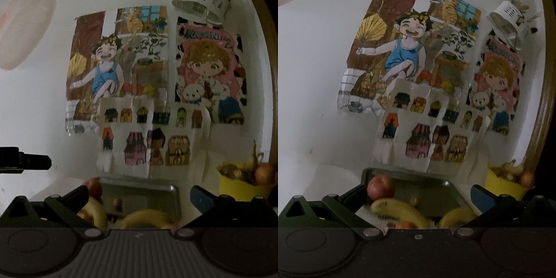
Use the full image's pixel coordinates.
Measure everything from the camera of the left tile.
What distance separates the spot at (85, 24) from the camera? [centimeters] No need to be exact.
51 cm
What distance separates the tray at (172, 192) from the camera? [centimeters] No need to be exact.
49 cm
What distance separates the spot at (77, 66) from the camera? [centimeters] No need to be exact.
53 cm
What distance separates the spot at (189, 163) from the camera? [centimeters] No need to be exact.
51 cm
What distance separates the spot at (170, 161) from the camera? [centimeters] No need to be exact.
51 cm
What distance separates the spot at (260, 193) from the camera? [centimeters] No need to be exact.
29 cm
